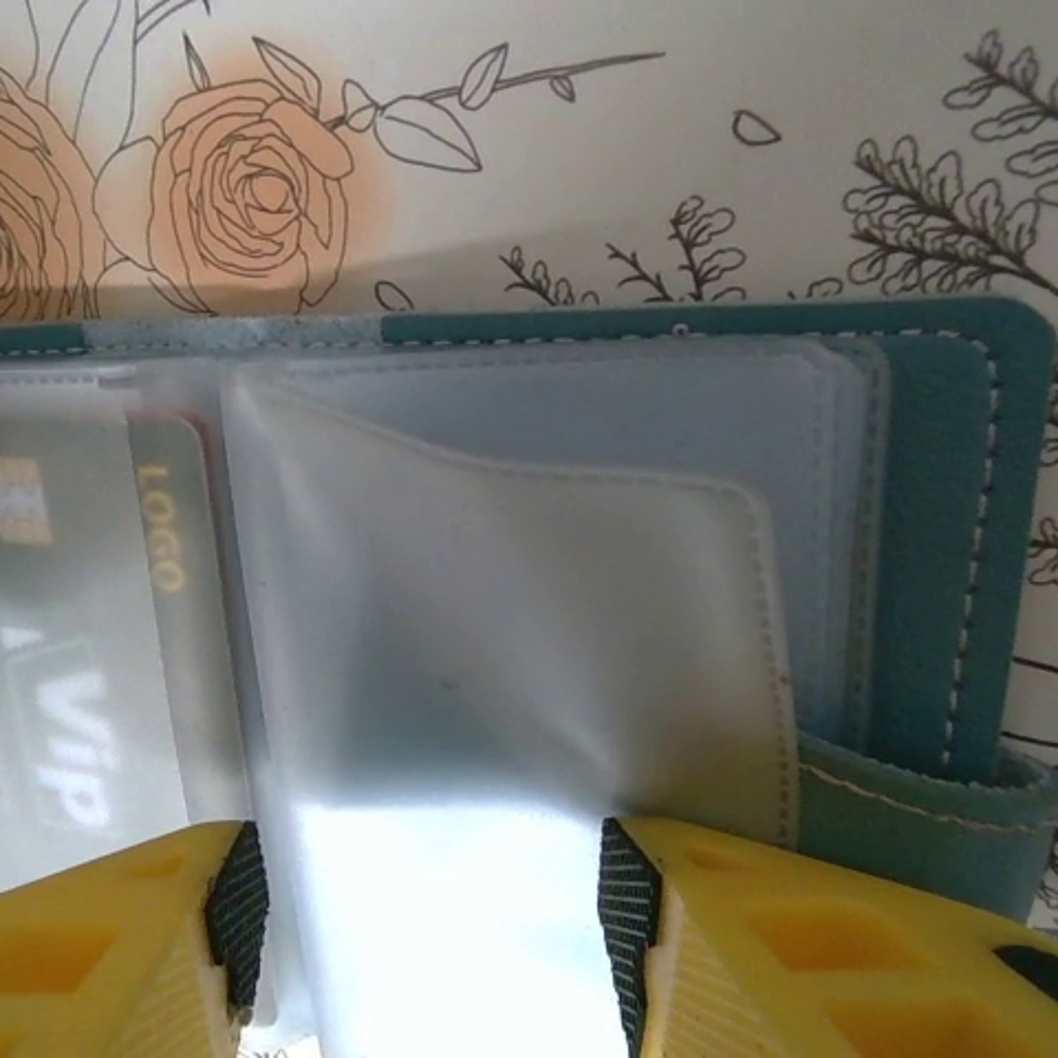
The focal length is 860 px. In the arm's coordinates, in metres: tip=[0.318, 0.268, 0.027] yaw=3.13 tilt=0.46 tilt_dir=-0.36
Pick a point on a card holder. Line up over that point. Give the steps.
Card holder: pixel (951, 552)
Going straight down, the gripper lands at: (446, 841)
Gap right in the image ≈ 0.045 m
Gap up in the image ≈ 0.038 m
Image right, in the arm's axes = (cos(yaw), sin(yaw)) = (cos(3.13), sin(3.13)) = (-1.000, 0.012)
Image up, in the arm's axes = (-sin(yaw), cos(yaw)) = (-0.012, -1.000)
Move = gap right * image right + gap up * image up = 0.045 * (-1.000, 0.012) + 0.038 * (-0.012, -1.000) = (-0.045, -0.037) m
Target = tip + move = (0.318, 0.268) + (-0.045, -0.037) = (0.273, 0.231) m
Distance to move = sqrt((-0.045)^2 + (-0.037)^2) = 0.058 m
Lined up already (within 0.02 m)? 0.058 >= 0.02, so no
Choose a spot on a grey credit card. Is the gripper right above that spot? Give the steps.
Grey credit card: pixel (23, 662)
Going straight down, the gripper lands at: (446, 841)
Gap right in the image ≈ -0.058 m
Gap up in the image ≈ 0.012 m
Image right, in the arm's axes = (cos(yaw), sin(yaw)) = (cos(3.13), sin(3.13)) = (-1.000, 0.012)
Image up, in the arm's axes = (-sin(yaw), cos(yaw)) = (-0.012, -1.000)
Move = gap right * image right + gap up * image up = -0.058 * (-1.000, 0.012) + 0.012 * (-0.012, -1.000) = (0.058, -0.013) m
Target = tip + move = (0.318, 0.268) + (0.058, -0.013) = (0.376, 0.255) m
Distance to move = sqrt(0.058^2 + (-0.013)^2) = 0.059 m
Lined up (within 0.02 m)? 0.059 >= 0.02, so no
